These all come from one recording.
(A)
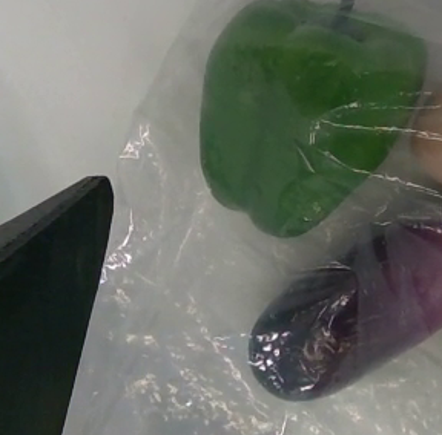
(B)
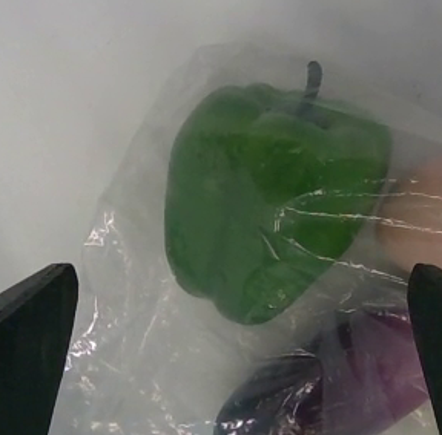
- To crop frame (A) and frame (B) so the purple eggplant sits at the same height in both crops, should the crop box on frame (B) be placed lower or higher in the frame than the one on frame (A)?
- lower
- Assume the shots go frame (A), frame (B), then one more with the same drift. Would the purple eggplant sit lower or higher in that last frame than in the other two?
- lower
